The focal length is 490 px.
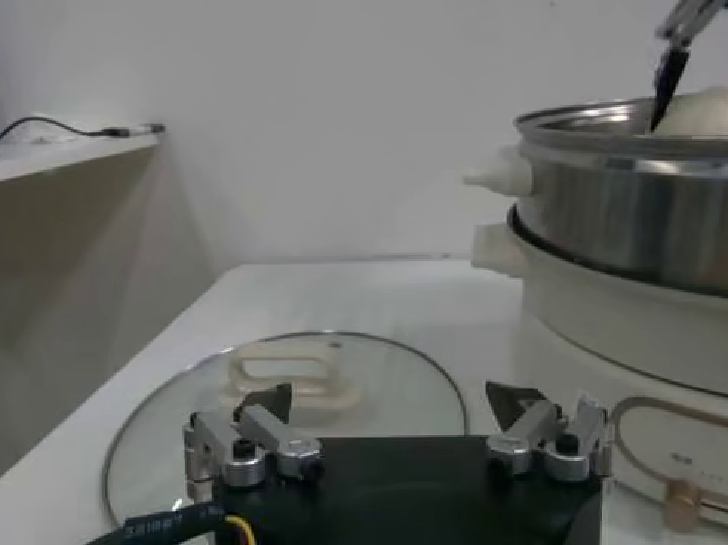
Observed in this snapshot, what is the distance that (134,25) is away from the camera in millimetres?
670

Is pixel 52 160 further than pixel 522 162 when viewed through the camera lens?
Yes

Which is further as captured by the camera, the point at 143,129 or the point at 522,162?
the point at 143,129

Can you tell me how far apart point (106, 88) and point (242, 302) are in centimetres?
38.4

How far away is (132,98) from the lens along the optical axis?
27.78 inches

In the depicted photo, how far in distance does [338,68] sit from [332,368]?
44.2 centimetres

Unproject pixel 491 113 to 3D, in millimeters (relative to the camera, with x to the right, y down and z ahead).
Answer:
(168, -209, 641)

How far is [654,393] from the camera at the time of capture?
0.870 ft

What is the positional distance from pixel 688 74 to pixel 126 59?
0.738 metres

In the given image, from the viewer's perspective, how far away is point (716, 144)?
20.6cm

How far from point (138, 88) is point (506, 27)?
20.12 inches

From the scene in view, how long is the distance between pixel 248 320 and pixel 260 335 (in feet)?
0.140

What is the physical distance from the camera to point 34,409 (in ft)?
3.117

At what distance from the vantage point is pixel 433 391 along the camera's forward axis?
0.414 meters

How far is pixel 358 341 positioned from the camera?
1.642 ft

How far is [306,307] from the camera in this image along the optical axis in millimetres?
601

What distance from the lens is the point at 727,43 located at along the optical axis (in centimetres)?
56.6

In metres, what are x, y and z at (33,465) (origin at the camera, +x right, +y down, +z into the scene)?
(-0.261, 0.152, 0.379)

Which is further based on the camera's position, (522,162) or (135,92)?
(135,92)

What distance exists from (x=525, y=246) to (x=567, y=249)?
0.037m

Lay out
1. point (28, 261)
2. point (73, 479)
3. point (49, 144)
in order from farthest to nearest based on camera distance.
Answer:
point (28, 261) > point (49, 144) > point (73, 479)

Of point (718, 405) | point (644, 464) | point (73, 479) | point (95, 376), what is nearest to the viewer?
point (718, 405)

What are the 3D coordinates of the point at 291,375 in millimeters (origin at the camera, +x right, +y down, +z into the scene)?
(-56, 80, 376)
